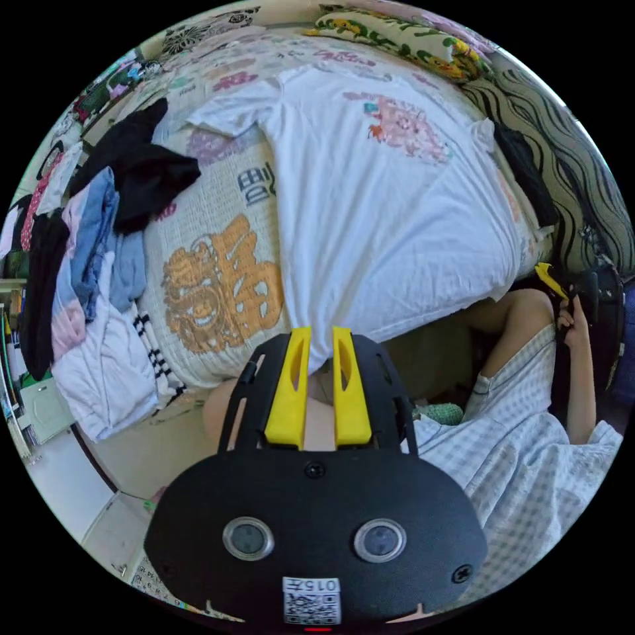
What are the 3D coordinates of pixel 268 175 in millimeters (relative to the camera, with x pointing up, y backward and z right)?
(235, -231, -82)

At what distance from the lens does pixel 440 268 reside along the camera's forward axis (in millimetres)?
274

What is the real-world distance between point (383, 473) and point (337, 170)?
1.157 feet

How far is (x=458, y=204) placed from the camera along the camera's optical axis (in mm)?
260

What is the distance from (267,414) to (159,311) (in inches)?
11.72

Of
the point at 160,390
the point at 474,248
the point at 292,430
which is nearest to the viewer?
the point at 292,430

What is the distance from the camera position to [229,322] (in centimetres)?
25.2

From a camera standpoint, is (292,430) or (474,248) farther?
(474,248)

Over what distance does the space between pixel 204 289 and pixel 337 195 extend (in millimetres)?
247

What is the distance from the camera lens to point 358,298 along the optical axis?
264mm

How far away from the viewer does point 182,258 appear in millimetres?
232

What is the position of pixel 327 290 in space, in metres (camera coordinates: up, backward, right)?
(0.049, -0.260, 0.008)

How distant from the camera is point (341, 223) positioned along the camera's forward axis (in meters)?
0.251

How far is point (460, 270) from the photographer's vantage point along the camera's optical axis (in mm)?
281

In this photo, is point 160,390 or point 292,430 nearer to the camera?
point 292,430

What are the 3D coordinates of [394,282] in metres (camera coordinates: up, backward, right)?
(0.065, -0.267, 0.112)

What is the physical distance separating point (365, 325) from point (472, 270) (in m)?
0.253

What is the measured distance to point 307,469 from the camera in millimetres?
47

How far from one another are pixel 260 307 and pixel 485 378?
1.621 ft

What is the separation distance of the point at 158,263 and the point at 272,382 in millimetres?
311

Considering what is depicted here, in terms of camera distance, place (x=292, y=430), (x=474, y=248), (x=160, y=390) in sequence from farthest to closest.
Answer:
(x=474, y=248) > (x=160, y=390) > (x=292, y=430)

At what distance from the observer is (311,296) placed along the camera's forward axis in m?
0.261

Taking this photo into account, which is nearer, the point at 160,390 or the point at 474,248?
the point at 160,390
